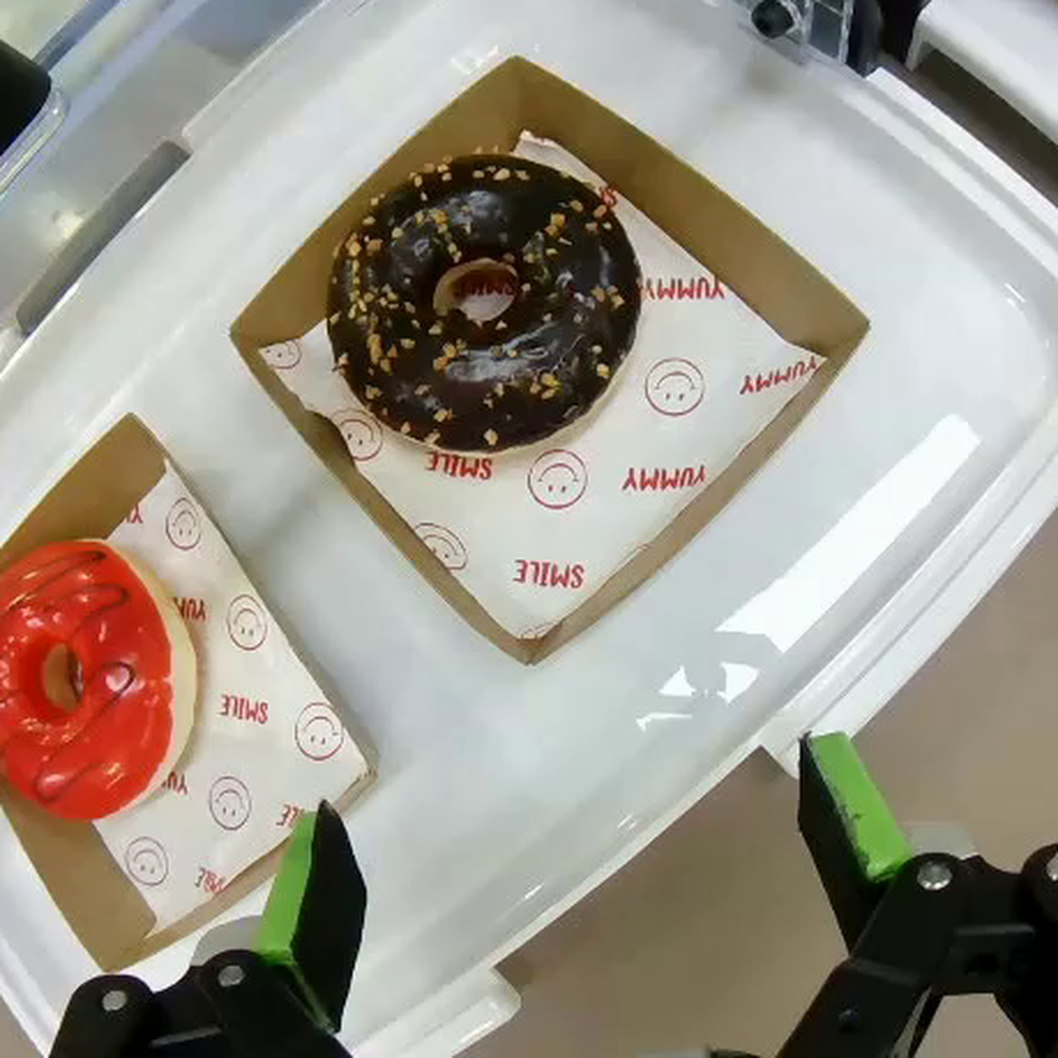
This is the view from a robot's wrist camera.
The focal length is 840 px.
A tool is carried from the chocolate donut @ x=485, y=303 straight over to the red-glazed donut @ x=86, y=759. Does it head left or right in the picture?
=> Left.
Suppose something hits the red-glazed donut @ x=86, y=759 on the side opposite the chocolate donut @ x=485, y=303. Does the red-glazed donut @ x=86, y=759 move left or right in the image?
=> Right.
